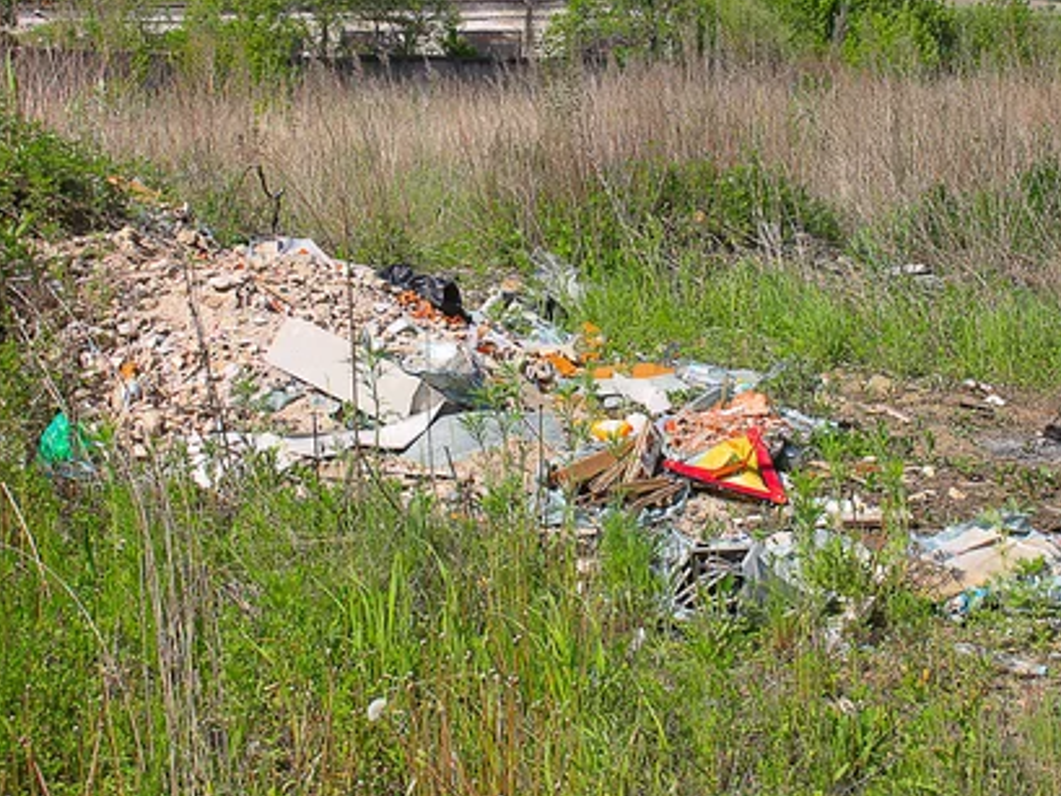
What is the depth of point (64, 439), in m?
5.14
